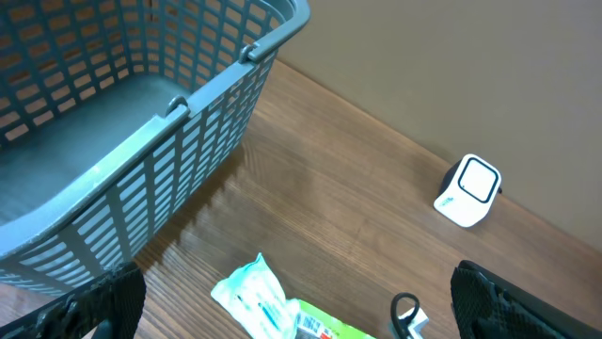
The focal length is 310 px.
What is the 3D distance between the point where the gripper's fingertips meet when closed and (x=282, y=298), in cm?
34.3

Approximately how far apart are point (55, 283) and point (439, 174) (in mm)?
697

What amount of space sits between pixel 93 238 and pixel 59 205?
97 millimetres

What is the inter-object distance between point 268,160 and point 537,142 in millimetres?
549

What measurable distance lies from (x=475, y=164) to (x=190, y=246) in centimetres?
56.3

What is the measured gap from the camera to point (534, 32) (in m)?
0.506

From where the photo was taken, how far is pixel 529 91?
567 mm

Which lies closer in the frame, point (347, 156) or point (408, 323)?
point (408, 323)

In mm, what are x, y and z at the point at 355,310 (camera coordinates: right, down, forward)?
(81, 212, 460)

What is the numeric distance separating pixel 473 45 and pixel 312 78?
0.354 meters

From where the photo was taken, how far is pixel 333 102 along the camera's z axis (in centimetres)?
73.7

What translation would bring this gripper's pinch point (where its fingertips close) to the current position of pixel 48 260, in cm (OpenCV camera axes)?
(-17.4, 2.9, 11.4)

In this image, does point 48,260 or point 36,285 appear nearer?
point 48,260

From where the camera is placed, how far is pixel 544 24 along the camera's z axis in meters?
0.494

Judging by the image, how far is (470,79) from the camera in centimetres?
59.9

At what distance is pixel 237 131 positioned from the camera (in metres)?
0.447

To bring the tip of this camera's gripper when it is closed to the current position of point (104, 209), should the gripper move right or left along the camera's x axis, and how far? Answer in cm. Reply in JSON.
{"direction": "left", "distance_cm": 14.5}

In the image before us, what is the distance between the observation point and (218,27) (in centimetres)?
45.0

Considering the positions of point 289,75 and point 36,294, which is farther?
point 289,75

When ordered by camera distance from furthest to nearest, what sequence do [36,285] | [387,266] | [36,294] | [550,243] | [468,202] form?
1. [550,243]
2. [468,202]
3. [387,266]
4. [36,294]
5. [36,285]

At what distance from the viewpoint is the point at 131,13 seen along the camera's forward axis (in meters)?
0.459

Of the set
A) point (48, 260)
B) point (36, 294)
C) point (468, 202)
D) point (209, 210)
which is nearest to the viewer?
point (48, 260)

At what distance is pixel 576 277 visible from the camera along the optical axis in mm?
648

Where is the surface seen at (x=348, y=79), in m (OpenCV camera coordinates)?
(0.111, -0.213, 0.718)

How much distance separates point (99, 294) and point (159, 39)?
0.529 meters

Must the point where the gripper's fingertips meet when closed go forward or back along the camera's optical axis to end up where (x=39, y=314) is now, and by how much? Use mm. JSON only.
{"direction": "back", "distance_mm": 32}

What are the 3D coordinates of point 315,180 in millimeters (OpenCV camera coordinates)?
(27, 19, 581)
